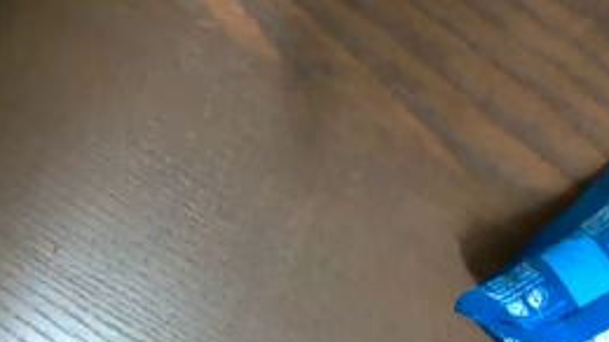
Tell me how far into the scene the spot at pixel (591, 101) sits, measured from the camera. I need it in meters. 0.292 meters
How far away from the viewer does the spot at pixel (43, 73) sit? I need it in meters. 0.277 meters
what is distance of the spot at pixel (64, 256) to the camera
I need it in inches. 10.9 inches
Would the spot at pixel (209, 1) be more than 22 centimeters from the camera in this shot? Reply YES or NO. YES
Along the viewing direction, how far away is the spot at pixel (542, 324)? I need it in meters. 0.261 meters
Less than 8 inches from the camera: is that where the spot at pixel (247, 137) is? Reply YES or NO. NO
